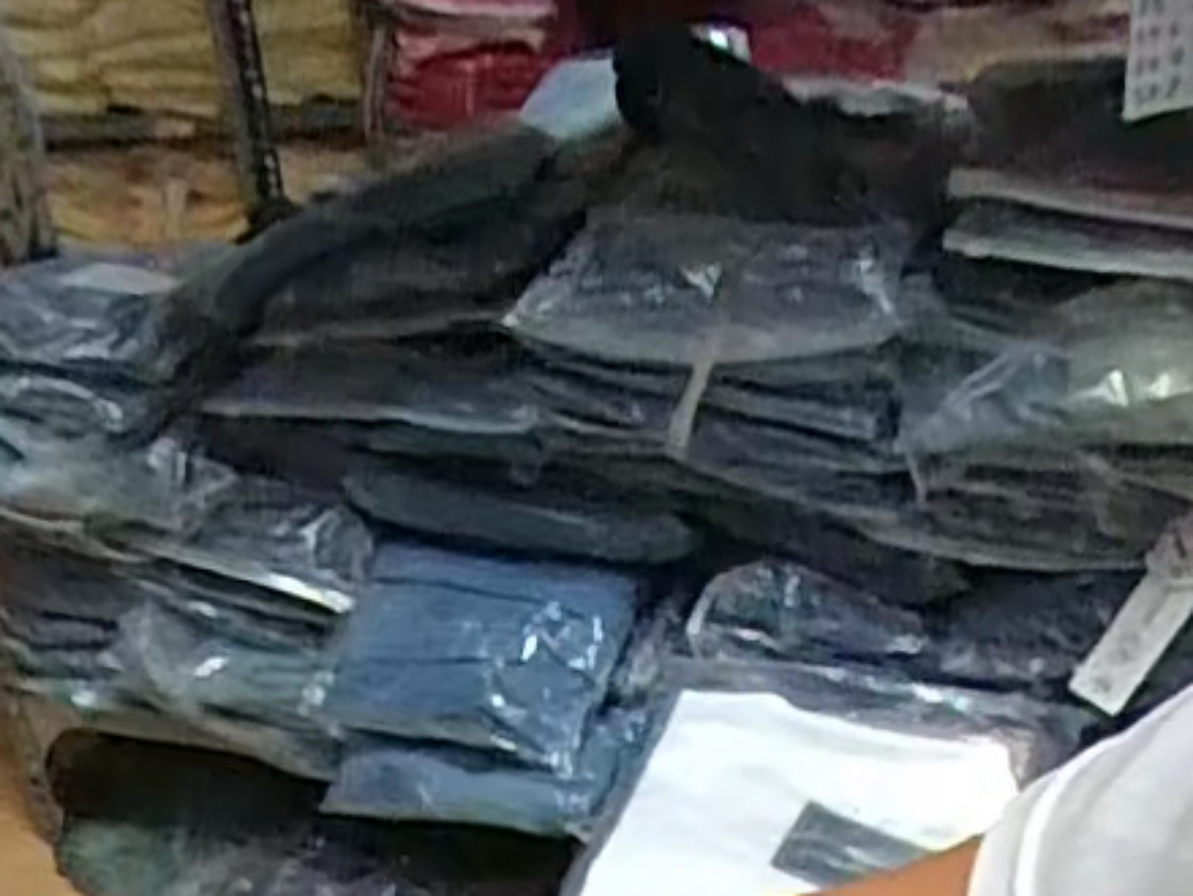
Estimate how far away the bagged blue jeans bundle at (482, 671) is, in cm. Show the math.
Edges: (323, 696), (625, 736)
Actual size: about 20.8 cm
Size in the image = sqrt((625 - 323)^2 + (736 - 696)^2) = 305 px
Focal length: about 1540 px
Depth = focal length * actual size / size in the image = 1540 * 20.8 / 305 = 105.0 cm
